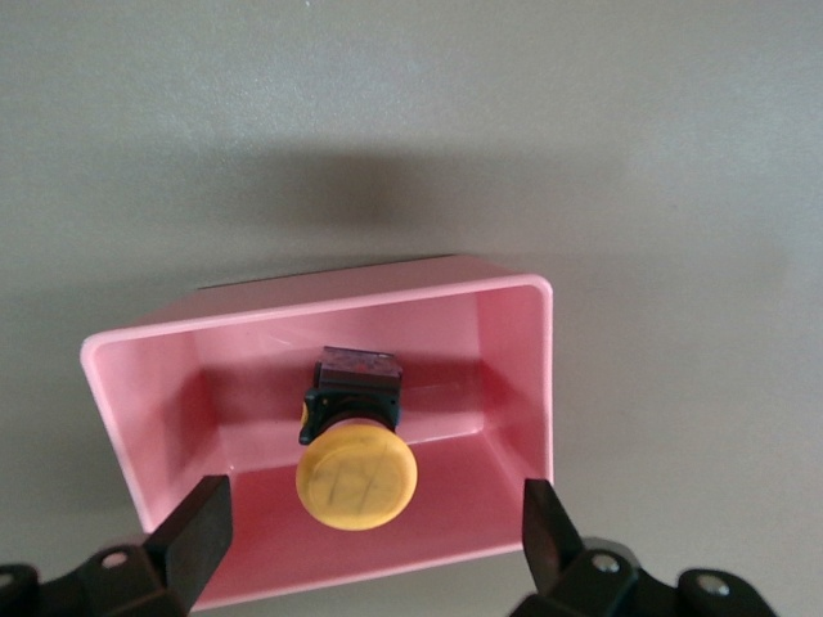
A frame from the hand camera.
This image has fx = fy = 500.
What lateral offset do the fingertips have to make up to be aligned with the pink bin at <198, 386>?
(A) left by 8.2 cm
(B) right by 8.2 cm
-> A
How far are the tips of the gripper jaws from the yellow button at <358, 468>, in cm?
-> 1.5 cm
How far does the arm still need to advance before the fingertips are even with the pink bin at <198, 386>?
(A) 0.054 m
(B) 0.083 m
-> A
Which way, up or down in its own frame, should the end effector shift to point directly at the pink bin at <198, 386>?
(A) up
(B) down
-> A
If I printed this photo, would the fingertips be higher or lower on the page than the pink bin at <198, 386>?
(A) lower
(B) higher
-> A
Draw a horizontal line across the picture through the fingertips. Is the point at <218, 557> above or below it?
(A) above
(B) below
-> B
